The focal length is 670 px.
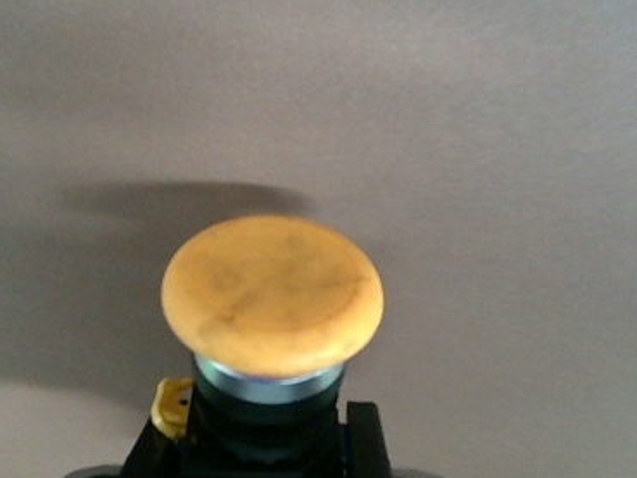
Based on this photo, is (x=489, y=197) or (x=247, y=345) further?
(x=489, y=197)

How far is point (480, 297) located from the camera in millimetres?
162

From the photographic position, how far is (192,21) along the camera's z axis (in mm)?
120

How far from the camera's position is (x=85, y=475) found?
0.134 m

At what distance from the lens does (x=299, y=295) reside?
4.30 inches

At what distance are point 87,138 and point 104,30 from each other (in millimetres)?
23

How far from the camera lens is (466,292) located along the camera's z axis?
0.528 feet

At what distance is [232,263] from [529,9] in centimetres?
7.2

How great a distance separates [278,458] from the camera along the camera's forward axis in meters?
0.126

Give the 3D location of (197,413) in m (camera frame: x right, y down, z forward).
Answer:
(-0.023, 0.033, 0.129)

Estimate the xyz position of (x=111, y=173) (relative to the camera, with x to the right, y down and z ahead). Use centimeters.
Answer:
(-4.3, -1.4, 13.6)

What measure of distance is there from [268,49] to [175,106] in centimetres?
2.1

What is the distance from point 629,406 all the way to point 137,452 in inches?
5.31

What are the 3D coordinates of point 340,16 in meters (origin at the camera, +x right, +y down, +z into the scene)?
(0.004, -0.041, 0.121)

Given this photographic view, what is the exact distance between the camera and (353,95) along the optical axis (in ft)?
0.427

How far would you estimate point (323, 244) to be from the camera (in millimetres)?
119

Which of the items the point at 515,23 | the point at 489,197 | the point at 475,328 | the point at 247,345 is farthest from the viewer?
the point at 475,328

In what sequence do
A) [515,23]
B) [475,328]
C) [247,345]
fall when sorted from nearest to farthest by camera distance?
[247,345] → [515,23] → [475,328]

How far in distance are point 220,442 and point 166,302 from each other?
33 millimetres

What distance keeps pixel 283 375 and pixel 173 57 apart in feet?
0.203

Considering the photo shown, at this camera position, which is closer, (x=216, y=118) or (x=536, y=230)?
(x=216, y=118)

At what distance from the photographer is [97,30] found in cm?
11.9

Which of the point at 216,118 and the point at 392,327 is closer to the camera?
the point at 216,118
